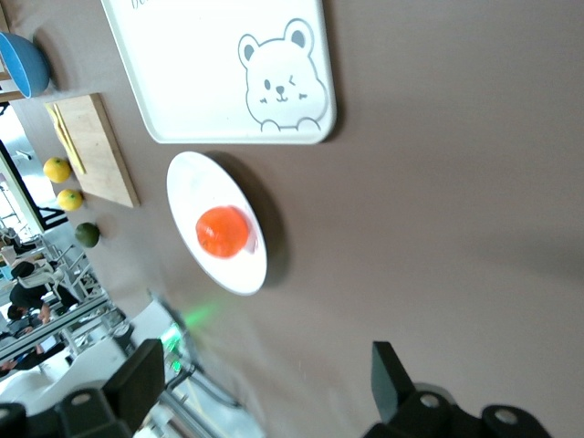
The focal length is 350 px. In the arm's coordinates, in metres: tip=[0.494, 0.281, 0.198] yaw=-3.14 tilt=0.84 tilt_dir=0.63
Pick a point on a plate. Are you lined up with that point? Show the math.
Plate: pixel (199, 186)
Where the gripper would land if it went straight down: (440, 194)
Gap right in the picture ≈ -0.347 m
Gap up in the picture ≈ -0.104 m (as if seen from straight overhead; perspective puts the point's pixel above the landing spot)
Picture right, in the arm's axes = (cos(yaw), sin(yaw)) = (cos(-3.14), sin(-3.14)) = (-1.000, -0.002)
Picture up, in the arm's axes = (-sin(yaw), cos(yaw)) = (0.002, -1.000)
Move = gap right * picture right + gap up * picture up = -0.347 * (-1.000, -0.002) + (-0.104) * (0.002, -1.000) = (0.347, 0.105) m
Target = tip + move = (0.494, 0.281) + (0.347, 0.105) = (0.841, 0.386) m
Length of the move = sqrt(0.347^2 + 0.105^2) = 0.363 m
Lined up (within 0.02 m)? 0.363 >= 0.02, so no
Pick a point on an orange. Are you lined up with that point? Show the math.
Orange: pixel (222, 228)
Where the gripper would land if it went straight down: (440, 194)
Gap right in the picture ≈ -0.251 m
Gap up in the picture ≈ -0.121 m
Picture right, in the arm's axes = (cos(yaw), sin(yaw)) = (cos(-3.14), sin(-3.14)) = (-1.000, -0.002)
Picture up, in the arm's axes = (-sin(yaw), cos(yaw)) = (0.002, -1.000)
Move = gap right * picture right + gap up * picture up = -0.251 * (-1.000, -0.002) + (-0.121) * (0.002, -1.000) = (0.251, 0.122) m
Target = tip + move = (0.494, 0.281) + (0.251, 0.122) = (0.745, 0.403) m
Length of the move = sqrt(0.251^2 + 0.122^2) = 0.279 m
Lined up (within 0.02 m)? 0.279 >= 0.02, so no
